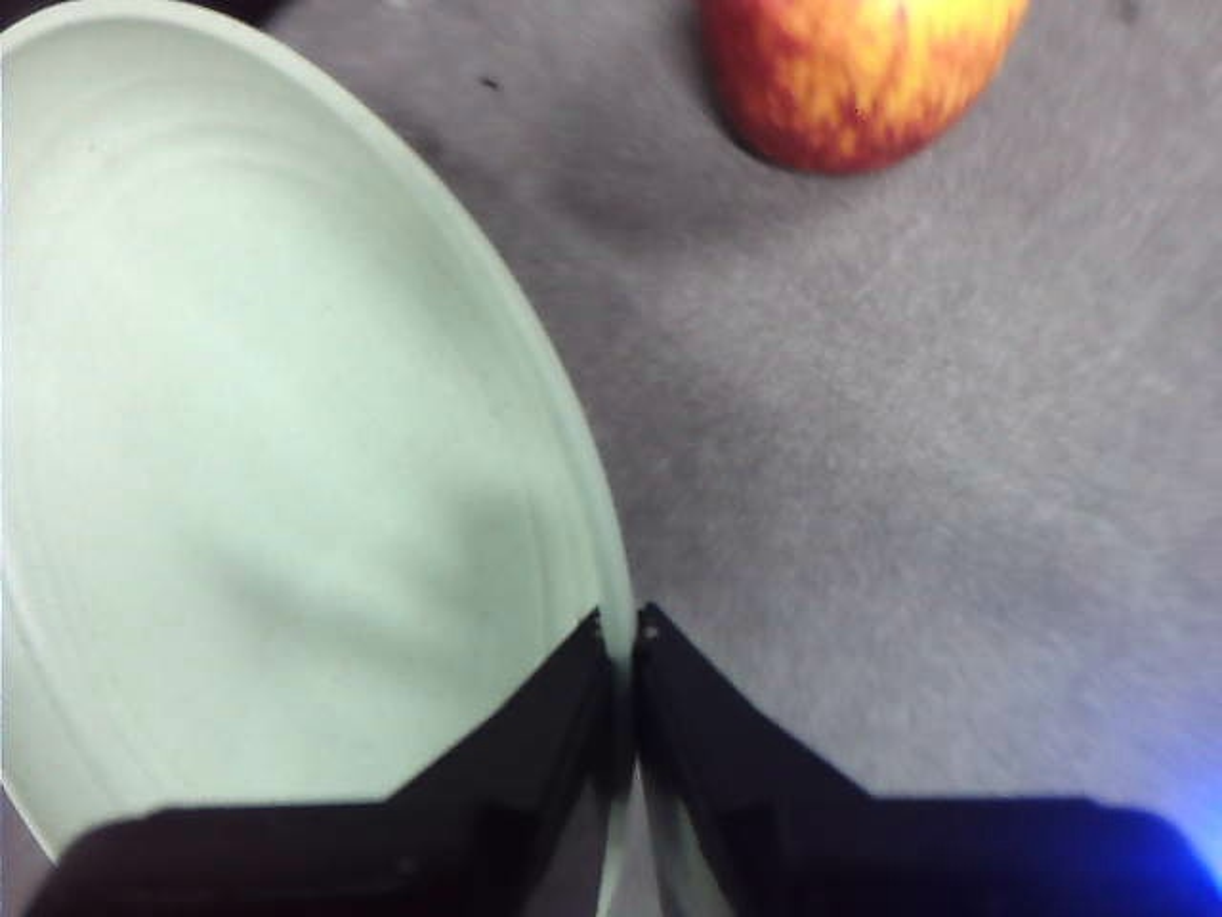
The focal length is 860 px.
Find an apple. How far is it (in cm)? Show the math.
Location: (829, 85)
Edge pixels: (715, 85), (986, 85)
Span in the image = 986 - 715 = 271 px
Actual span ~ 6.2 cm
Distance = focal length * actual span / span in the image = 860 * 6.2 / 271 = 19.7 cm
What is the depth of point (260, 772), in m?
0.185
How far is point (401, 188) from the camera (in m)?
0.127
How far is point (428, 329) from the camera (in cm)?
14.1
